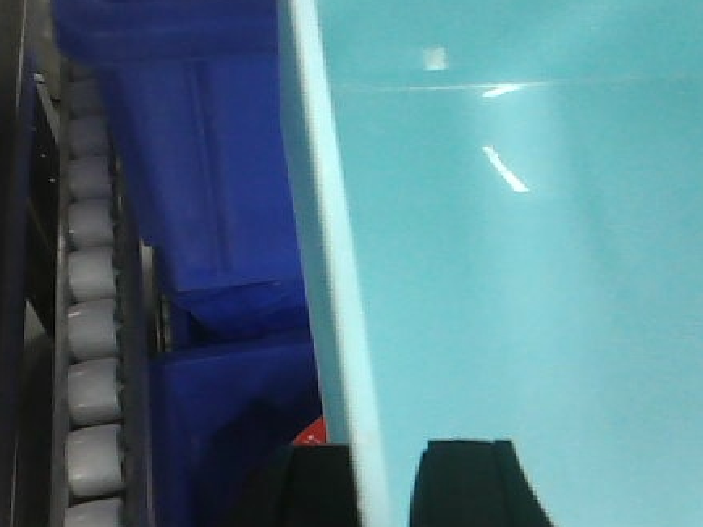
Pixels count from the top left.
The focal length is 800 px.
From this vantage point, how far off is the spot at pixel (x=251, y=177) (centimeters)? Digits only.
Answer:
37.3
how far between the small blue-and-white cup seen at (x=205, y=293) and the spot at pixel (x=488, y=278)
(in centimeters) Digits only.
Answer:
Not in frame.
Is there a smooth blue bin in this image?
Answer:
Yep.
